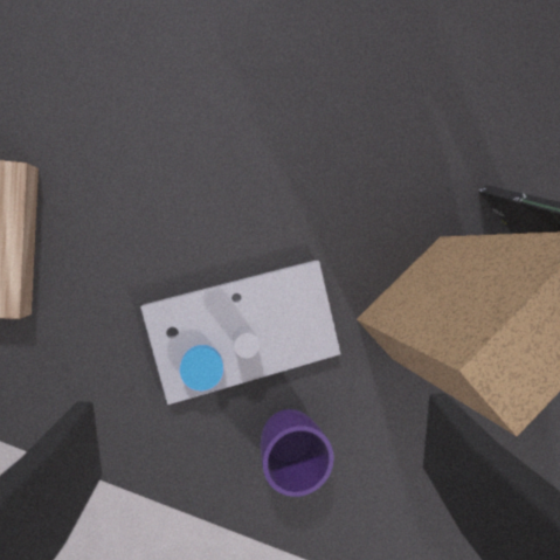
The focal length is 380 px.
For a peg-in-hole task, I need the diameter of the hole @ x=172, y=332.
approx. 0.9 centimetres

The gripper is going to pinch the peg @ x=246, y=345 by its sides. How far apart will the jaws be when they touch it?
approx. 1.8 centimetres

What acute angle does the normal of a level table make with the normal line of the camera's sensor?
approx. 12 degrees

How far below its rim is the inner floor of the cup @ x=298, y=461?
approx. 3.4 centimetres

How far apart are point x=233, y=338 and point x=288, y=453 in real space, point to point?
approx. 11.2 centimetres

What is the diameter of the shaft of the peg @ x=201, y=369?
approx. 3.2 centimetres

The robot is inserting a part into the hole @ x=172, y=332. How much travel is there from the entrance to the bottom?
approx. 0.9 centimetres

